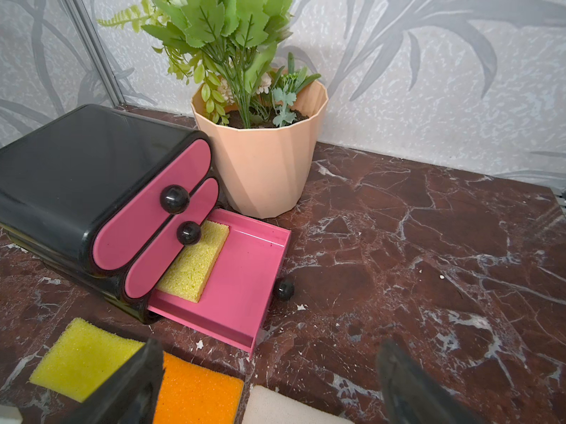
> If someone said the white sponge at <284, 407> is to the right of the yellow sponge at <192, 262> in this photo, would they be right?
yes
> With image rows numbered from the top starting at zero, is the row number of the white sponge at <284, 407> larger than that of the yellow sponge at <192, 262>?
yes
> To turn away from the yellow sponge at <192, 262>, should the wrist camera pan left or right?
right
